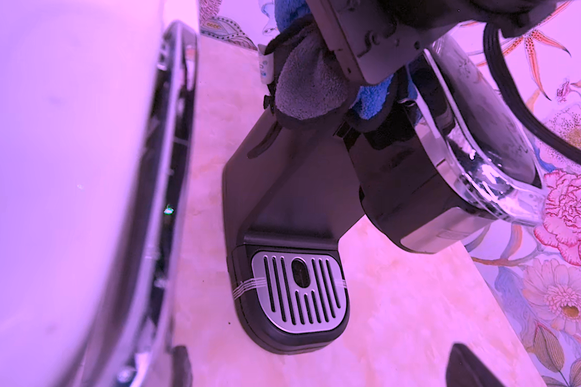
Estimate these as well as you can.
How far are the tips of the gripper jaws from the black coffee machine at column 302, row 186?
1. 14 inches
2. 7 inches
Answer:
2
